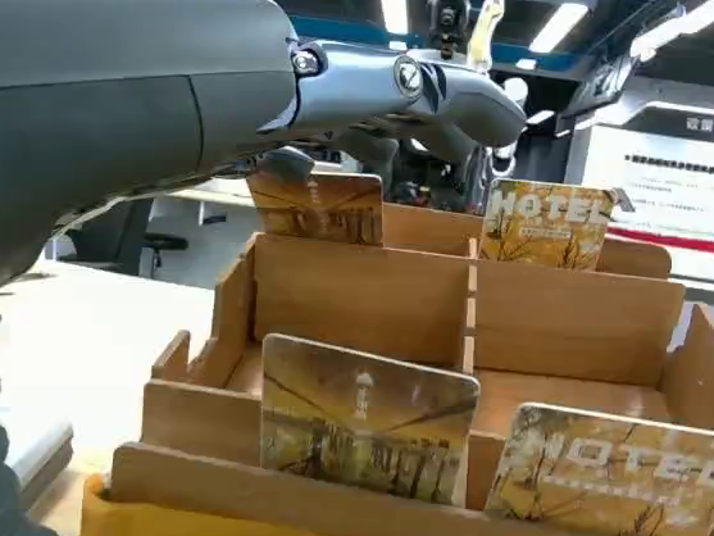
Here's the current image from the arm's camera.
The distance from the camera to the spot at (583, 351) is 9.2 inches.
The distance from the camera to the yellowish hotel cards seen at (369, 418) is 5.2 inches.
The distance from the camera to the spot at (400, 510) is 5.3 inches.
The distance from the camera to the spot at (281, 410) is 5.5 inches.
